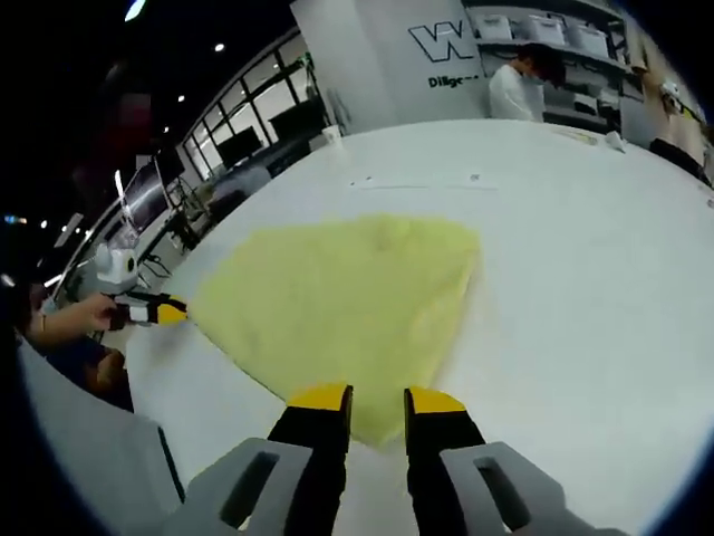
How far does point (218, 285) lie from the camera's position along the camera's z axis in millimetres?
334

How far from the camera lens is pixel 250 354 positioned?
0.706 feet

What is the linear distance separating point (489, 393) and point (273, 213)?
19.88 inches

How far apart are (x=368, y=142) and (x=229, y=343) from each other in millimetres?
758

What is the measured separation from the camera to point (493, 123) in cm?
60.5

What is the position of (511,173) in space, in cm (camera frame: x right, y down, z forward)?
(24.3, -17.8, 32.0)

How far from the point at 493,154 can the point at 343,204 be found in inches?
13.04

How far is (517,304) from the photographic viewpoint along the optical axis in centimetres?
16.8

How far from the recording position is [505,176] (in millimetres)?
316

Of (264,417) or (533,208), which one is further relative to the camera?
(533,208)

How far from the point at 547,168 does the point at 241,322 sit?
1.809ft

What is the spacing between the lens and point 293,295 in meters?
0.26

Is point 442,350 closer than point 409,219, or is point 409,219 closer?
point 442,350

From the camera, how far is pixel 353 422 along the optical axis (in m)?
0.14

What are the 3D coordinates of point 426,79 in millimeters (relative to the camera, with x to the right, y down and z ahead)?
(564, -1914, 1632)

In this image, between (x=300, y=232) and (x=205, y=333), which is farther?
(x=300, y=232)

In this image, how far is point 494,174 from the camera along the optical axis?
33.0 cm
